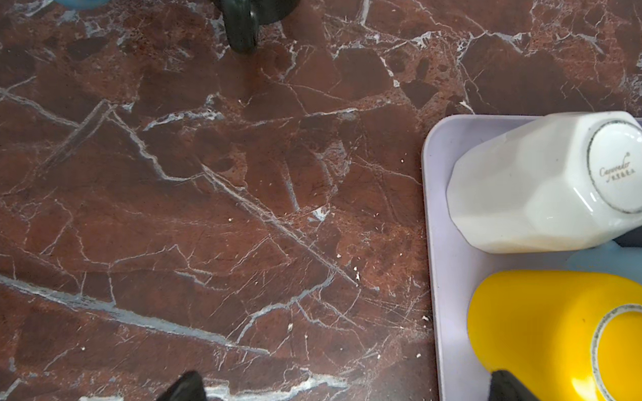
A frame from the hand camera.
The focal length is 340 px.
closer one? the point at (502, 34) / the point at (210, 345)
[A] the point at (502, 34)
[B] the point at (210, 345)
B
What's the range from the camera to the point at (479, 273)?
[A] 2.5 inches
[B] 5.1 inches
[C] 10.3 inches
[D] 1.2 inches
C
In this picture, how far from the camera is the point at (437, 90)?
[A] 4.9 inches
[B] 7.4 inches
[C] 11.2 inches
C
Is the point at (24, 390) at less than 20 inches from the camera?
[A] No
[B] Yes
B
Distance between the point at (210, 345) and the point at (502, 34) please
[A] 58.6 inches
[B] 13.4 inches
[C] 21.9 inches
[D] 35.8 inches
B
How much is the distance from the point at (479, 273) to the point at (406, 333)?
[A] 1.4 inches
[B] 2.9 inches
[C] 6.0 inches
B
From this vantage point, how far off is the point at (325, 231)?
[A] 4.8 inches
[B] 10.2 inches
B
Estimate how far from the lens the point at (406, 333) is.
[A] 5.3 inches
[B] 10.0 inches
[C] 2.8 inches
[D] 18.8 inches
B
